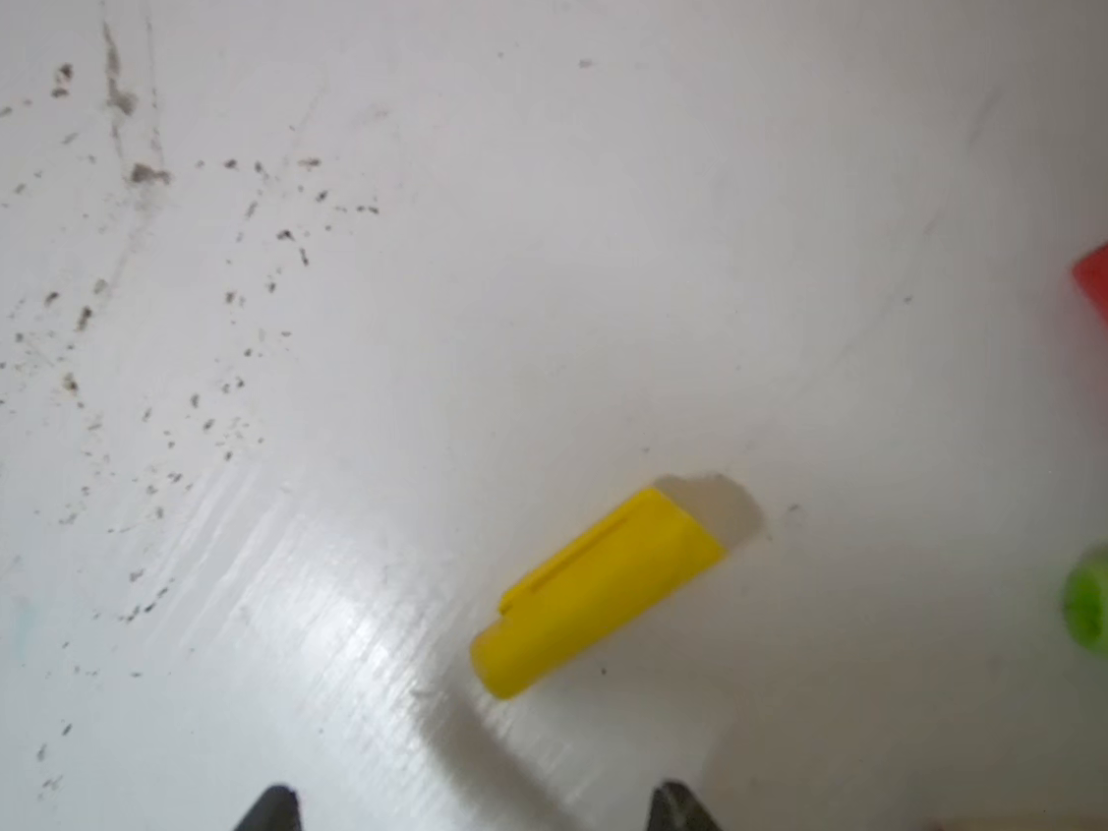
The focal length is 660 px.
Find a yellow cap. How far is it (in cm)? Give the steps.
Pixel: (643, 551)
Opposite edges: (474, 667), (692, 517)
Span in the image = √((692 - 474)² + (667 - 517)²) = 265 px
True span ≈ 4.1 cm
Depth = focal length × true span / span in the image = 660 × 4.1 / 265 = 10.2 cm
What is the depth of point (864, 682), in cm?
9.6
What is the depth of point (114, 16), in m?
0.14
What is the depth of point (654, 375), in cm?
10.4
